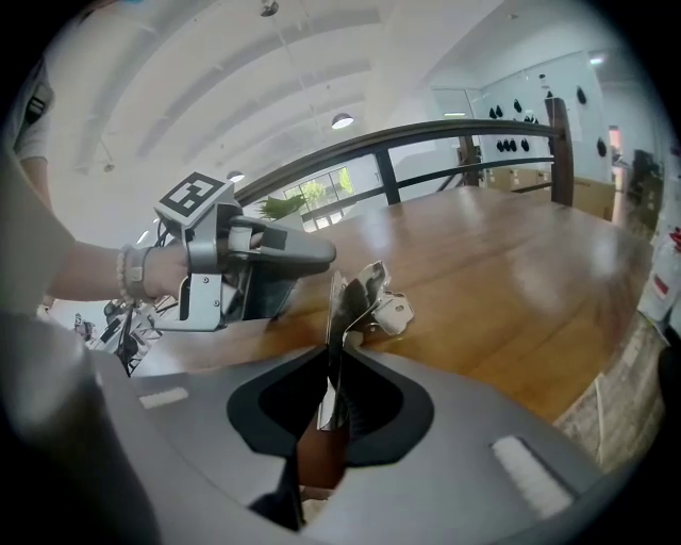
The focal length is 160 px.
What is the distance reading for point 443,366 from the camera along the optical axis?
0.270 ft

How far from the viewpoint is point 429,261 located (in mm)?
183

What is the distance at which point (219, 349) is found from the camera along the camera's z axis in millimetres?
176

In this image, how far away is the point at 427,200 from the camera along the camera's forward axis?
1.440 feet

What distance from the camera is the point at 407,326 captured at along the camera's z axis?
0.395 feet

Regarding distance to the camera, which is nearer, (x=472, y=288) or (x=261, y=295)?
(x=472, y=288)

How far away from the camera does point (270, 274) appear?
0.165 meters

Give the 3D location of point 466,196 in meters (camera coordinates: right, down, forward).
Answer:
(0.363, -0.207, 0.358)

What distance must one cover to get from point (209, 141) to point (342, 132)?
4.312m

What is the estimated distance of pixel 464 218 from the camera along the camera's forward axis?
246 millimetres

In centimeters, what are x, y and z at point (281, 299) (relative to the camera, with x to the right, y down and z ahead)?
(-6.3, 3.4, 17.6)

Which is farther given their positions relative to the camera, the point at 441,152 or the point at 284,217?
the point at 441,152

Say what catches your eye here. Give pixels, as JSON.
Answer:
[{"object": "clip", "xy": [365, 298]}]

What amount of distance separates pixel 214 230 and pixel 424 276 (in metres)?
0.205

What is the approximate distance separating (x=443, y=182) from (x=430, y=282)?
8.047 feet

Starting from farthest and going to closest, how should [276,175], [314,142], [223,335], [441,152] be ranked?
[314,142] > [441,152] > [276,175] > [223,335]

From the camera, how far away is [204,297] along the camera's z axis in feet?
0.358

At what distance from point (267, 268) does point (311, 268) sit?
0.046 metres
